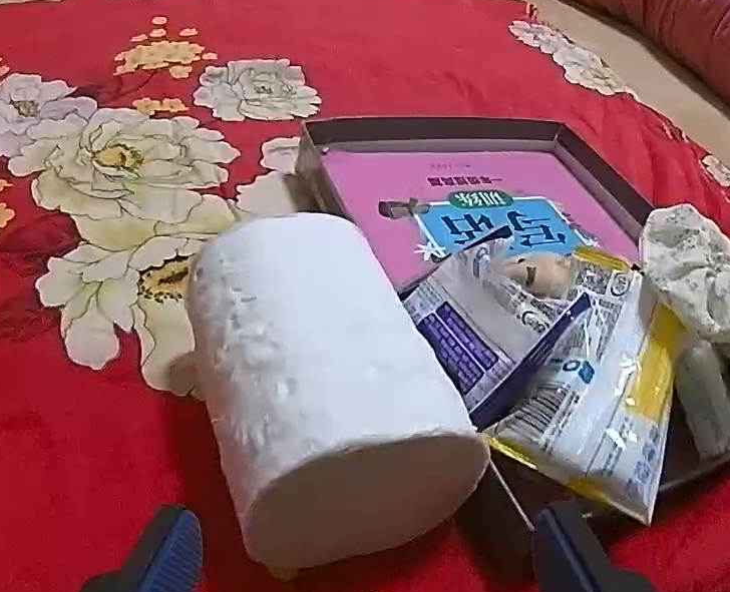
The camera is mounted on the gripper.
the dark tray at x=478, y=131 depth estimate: 18.2 in
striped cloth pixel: Striped cloth not visible
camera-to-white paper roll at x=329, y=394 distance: 7.6 in
